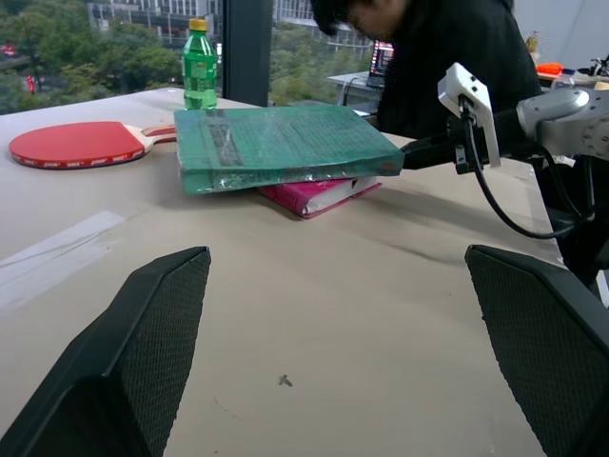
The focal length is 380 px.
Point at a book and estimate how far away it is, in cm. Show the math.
Pixel: (307, 200)
Endpoints: (319, 182), (321, 212)
Size in pixels = √((321 - 319)² + (212 - 182)²) = 30 px
Real size ≈ 3.1 cm
Distance = focal length × real size / size in pixels = 380 × 3.1 / 30 = 39.3 cm
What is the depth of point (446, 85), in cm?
32.7
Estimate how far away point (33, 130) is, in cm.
47.7
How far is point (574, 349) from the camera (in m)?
0.063
